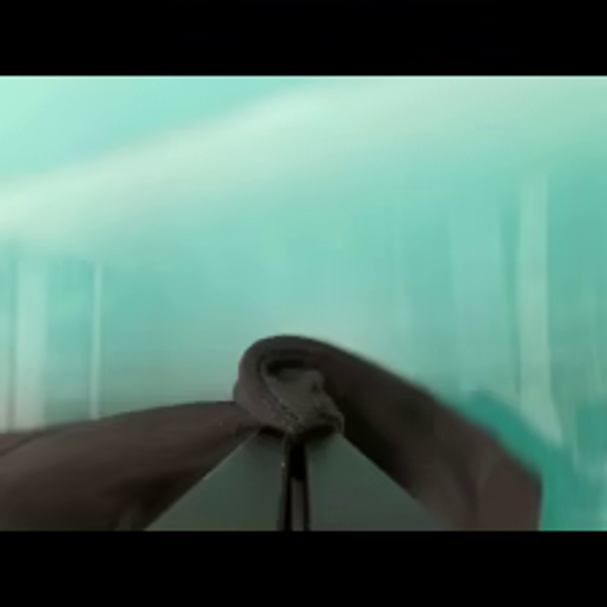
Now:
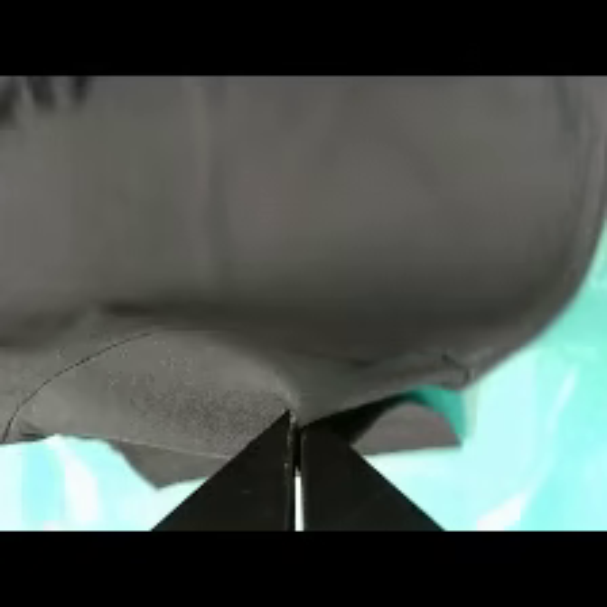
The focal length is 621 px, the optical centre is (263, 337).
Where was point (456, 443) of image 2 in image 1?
out of view
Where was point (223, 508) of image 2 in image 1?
on the gripper
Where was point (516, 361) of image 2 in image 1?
out of view
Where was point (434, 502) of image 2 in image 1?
out of view
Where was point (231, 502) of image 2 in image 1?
on the gripper
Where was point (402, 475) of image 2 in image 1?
out of view
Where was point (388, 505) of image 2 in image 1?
on the gripper
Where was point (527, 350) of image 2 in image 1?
out of view
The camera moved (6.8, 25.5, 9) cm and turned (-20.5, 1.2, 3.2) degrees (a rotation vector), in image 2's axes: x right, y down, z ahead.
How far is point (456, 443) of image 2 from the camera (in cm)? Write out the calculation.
Same point in image 1: out of view, so can't triangulate
Depth ~ 30.3 cm
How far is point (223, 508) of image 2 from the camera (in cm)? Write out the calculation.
Same point in image 1: it moves with the camera, so can't triangulate
Depth ~ 11.0 cm
